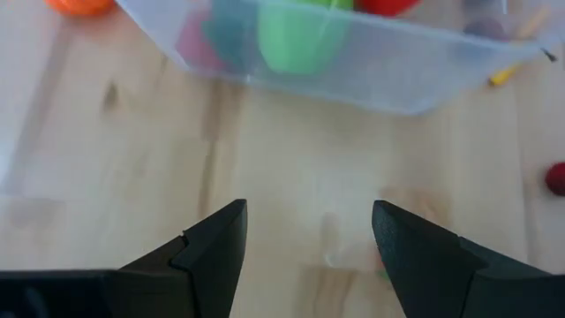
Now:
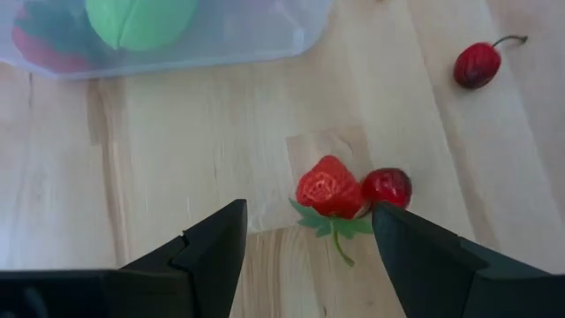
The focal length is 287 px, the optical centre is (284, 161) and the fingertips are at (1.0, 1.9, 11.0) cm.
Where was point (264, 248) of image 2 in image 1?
[334, 285]
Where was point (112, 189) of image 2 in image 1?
[207, 187]
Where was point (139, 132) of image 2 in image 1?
[247, 141]
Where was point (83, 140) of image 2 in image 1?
[194, 134]
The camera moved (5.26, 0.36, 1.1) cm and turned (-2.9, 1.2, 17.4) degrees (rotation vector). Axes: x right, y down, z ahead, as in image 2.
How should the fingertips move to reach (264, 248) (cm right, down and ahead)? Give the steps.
Same point in image 1: (334, 285)
Lens distortion: small
Corrected for the turn = (334, 285) rotated by (2.9, -1.2, -17.4) degrees = (359, 249)
Disparity in x = 359 - 264 = 95 px
Pixels from centre = 359 - 284 = 75 px
Depth = (focal length * move right - pixels from centre * move ahead) / disparity = (287 * 5.26 - 75 * 1.1) / 95 = (1509.62 - 82.5) / 95 = 1427.12 / 95 = 15.0 cm
Right of the camera = (x - centre x) * depth / focal length = (264 - 284) * 15.0 / 287 = -1.0 cm
Down from the camera = (y - centre y) * depth / focal length = (248 - 161) * 15.0 / 287 = 4.5 cm
Offset = (right, down, depth) - fingertips = (-1.0, 4.5, 15.0) - (1.0, 1.9, 11.0) = (-2.0, 2.6, 4.0) cm
If I closed now, would that point be between the fingertips? no
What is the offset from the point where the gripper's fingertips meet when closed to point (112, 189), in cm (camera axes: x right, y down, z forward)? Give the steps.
Same point in image 1: (207, 187)
Lens distortion: small
Corrected for the turn = (207, 187) rotated by (2.9, -1.2, -17.4) degrees = (210, 195)
Disparity in x = 210 - 112 = 98 px
Pixels from centre = 210 - 284 = -74 px
Depth = (focal length * move right - pixels from centre * move ahead) / disparity = (287 * 5.26 - (-74) * 1.1) / 98 = (1509.62 - (-81.4)) / 98 = 1591.02 / 98 = 16.2 cm
Right of the camera = (x - centre x) * depth / focal length = (112 - 284) * 16.2 / 287 = -9.7 cm
Down from the camera = (y - centre y) * depth / focal length = (189 - 161) * 16.2 / 287 = 1.6 cm
Offset = (right, down, depth) - fingertips = (-9.7, 1.6, 16.2) - (1.0, 1.9, 11.0) = (-10.7, -0.3, 5.2) cm
If I closed now, would that point be between the fingertips? no
